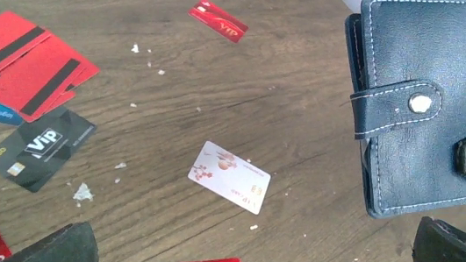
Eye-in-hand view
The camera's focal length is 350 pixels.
To push the dark card at (34, 152) away from the white card at (225, 174), should I put my hand on the left or right side of the dark card at (34, 152), as seen from the camera?
Right
If the camera swivels sideways, in which direction, right or left, does the dark card at (34, 152) get centred before it is lost?
Left
